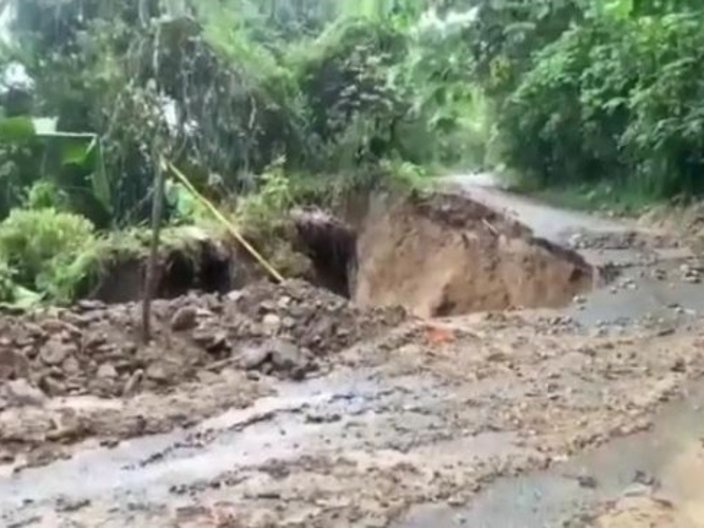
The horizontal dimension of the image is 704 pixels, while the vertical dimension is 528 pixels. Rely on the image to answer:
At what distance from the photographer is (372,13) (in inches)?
432

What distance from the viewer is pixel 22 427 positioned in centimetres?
402

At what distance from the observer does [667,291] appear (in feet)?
21.3

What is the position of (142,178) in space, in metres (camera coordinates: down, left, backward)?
(-0.63, 1.55, -8.99)

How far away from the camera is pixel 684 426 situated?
3992 mm

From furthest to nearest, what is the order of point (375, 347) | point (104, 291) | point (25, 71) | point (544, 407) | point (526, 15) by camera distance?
1. point (526, 15)
2. point (25, 71)
3. point (104, 291)
4. point (375, 347)
5. point (544, 407)

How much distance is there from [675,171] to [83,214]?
4552 millimetres

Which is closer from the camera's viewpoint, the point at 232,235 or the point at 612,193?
the point at 232,235

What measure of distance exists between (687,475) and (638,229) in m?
5.46

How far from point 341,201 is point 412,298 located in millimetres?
1022

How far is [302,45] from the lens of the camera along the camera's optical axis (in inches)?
421

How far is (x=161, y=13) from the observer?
30.0 ft

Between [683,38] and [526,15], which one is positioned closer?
[683,38]

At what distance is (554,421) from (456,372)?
32.0 inches

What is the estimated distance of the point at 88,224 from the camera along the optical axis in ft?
27.4

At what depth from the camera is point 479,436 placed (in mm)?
3917

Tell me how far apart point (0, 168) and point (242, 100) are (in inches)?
73.5

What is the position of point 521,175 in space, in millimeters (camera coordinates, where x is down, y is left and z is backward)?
(-861, -1651, -11823)

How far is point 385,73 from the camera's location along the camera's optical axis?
1068 cm

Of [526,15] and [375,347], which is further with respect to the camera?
[526,15]

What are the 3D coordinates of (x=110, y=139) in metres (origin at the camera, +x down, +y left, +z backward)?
(-0.89, 1.72, -8.70)

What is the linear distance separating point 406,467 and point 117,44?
6353 mm

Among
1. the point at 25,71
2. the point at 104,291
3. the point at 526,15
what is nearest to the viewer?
the point at 104,291
